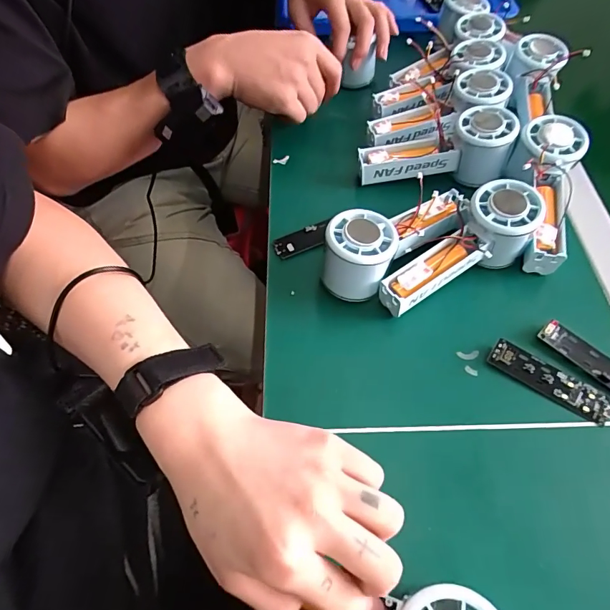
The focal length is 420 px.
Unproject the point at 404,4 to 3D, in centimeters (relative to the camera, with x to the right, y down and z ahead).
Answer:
(16.2, -49.1, 69.1)

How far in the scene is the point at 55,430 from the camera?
31.4 cm

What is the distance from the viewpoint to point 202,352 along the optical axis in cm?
27.0

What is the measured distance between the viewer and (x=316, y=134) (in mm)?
501

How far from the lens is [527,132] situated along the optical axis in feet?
1.32

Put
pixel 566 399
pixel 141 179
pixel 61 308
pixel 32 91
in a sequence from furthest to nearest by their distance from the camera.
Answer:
pixel 141 179
pixel 32 91
pixel 566 399
pixel 61 308

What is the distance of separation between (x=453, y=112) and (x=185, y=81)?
0.912 feet

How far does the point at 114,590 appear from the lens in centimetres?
28.9

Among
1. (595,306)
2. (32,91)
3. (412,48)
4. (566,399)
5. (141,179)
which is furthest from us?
(141,179)

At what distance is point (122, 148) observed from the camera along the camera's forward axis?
44.3cm

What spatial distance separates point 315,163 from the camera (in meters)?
0.48

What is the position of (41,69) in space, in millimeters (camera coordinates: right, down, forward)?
(-257, -229, 412)

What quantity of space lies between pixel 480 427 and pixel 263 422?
0.17 metres

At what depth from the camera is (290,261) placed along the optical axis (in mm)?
395

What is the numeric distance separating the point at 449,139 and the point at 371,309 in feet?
0.65

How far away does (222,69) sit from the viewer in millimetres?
413

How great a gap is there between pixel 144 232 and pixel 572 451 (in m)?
0.57

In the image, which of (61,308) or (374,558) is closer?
(374,558)

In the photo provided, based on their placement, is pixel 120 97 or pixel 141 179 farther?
pixel 141 179

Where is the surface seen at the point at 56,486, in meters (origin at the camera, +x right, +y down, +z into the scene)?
(-0.178, 0.130, 0.301)

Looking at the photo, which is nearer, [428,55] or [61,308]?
[61,308]

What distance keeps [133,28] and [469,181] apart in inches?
30.81

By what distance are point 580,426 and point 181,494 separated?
0.931 ft
